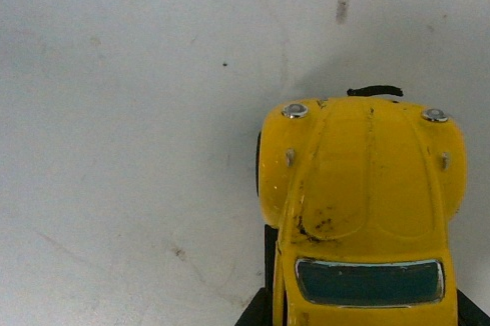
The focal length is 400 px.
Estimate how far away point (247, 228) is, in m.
0.112
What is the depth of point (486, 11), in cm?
10.9
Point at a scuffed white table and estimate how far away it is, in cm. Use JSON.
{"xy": [113, 160], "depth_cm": 10.7}
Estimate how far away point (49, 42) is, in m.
0.102
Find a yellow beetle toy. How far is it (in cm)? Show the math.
Location: (363, 210)
Endpoints: (274, 268), (453, 268)
Apparent size = 453 − 274 = 179 px
Actual size ≈ 3.6 cm
Distance = focal length × actual size ÷ apparent size = 400 × 3.6 ÷ 179 = 8.0 cm
